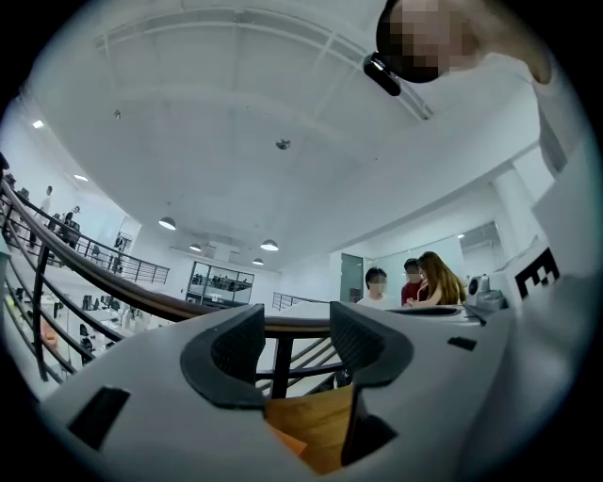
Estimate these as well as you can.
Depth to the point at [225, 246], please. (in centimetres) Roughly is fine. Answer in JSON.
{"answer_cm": 552}
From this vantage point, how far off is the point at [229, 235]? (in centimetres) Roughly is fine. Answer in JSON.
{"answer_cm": 565}
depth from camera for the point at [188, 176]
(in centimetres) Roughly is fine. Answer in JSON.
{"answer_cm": 285}
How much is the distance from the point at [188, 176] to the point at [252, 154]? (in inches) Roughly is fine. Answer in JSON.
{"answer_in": 75}
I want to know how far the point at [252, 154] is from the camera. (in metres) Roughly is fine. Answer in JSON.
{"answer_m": 2.47}
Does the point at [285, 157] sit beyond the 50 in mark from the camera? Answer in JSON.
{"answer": true}
